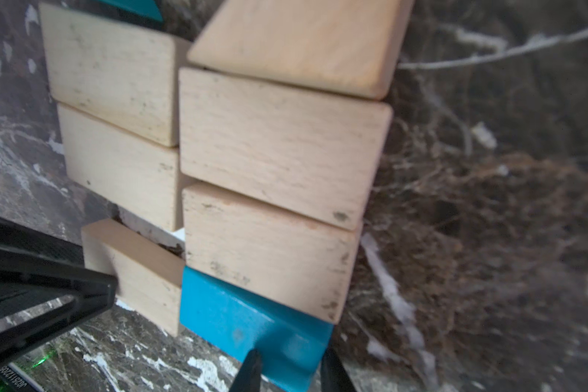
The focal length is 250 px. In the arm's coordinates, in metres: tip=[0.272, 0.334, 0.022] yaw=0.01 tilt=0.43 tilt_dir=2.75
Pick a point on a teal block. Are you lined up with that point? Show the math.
Teal block: at (243, 318)
Where the gripper would land: (290, 364)
Error right in the picture ≈ -0.016 m
Error up in the picture ≈ 0.019 m
Picture right, in the arm's axes = (cos(yaw), sin(yaw)) = (cos(0.01), sin(0.01)) = (1.000, 0.010)
Picture up, in the arm's axes = (-sin(yaw), cos(yaw)) = (-0.010, 1.000)
Move = error right × picture right + error up × picture up = -0.016 × (1.000, 0.010) + 0.019 × (-0.010, 1.000) = (-0.016, 0.019) m
New position = tip + move = (0.272, 0.334) + (-0.016, 0.019) = (0.256, 0.353) m
Distance to move = √((-0.016)² + 0.019²) = 0.025 m
Lined up (within 0.02 m)? 0.025 ≥ 0.02, so no
